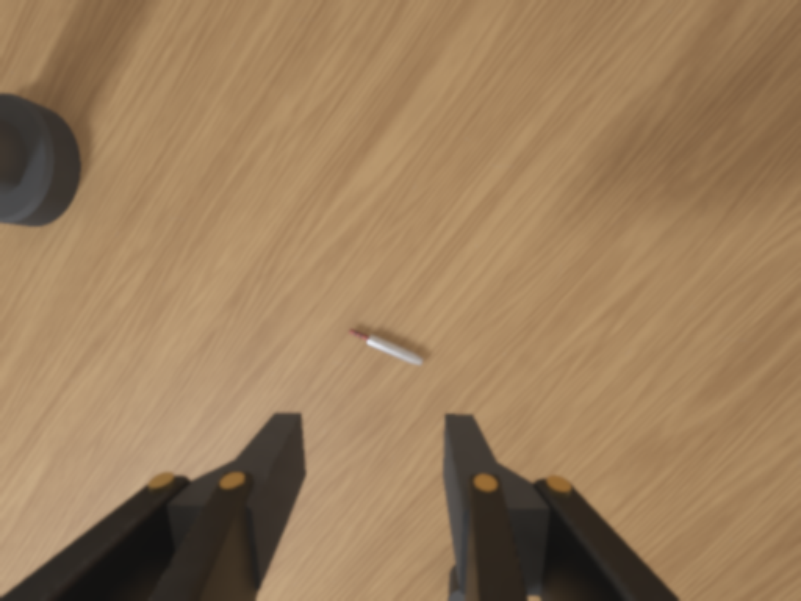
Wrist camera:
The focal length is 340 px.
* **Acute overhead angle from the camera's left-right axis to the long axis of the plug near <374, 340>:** 21 degrees
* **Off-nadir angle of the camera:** 11 degrees
